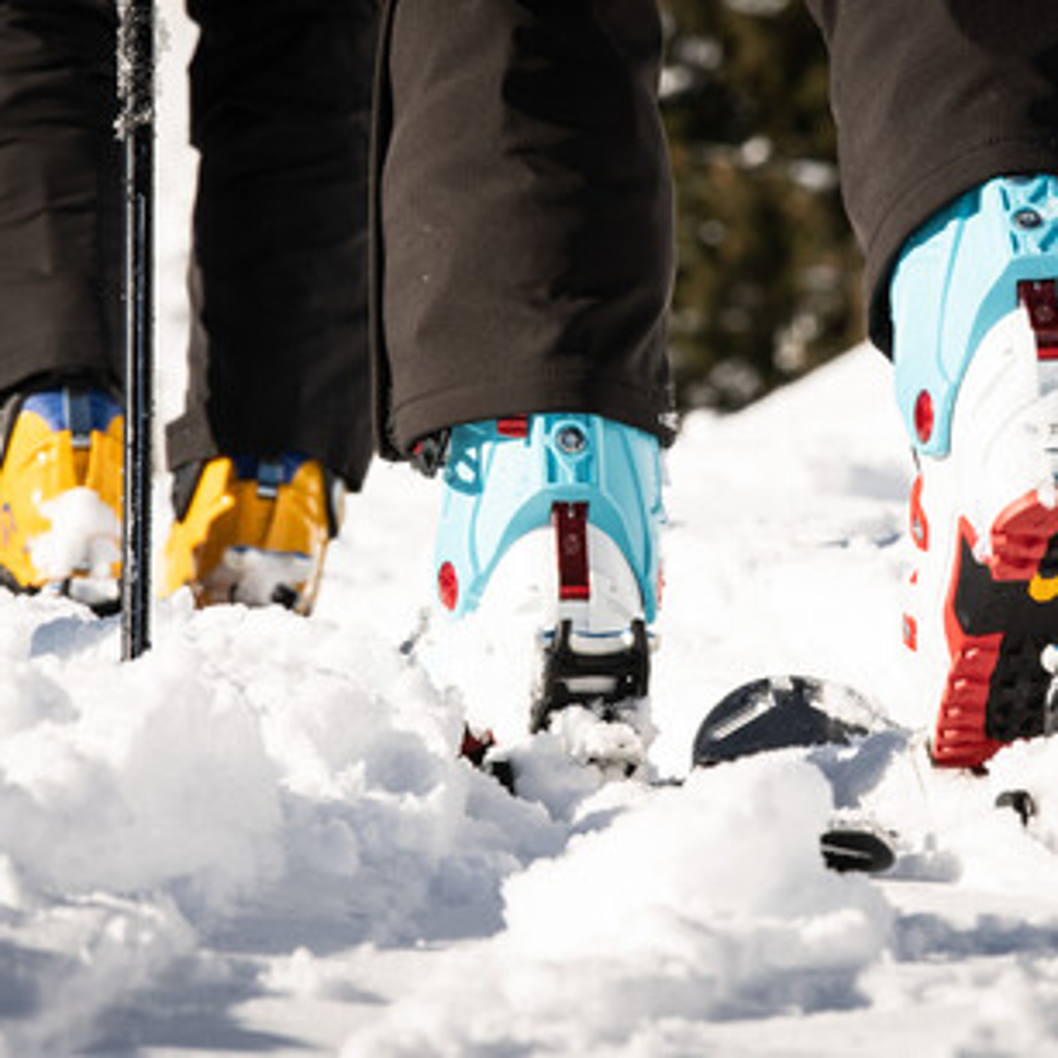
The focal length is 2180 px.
- Ranking the boot sole near (1032, 615) and the yellow ski boot near (49, 497) by distance from the camera, which comes out farther?
- the yellow ski boot
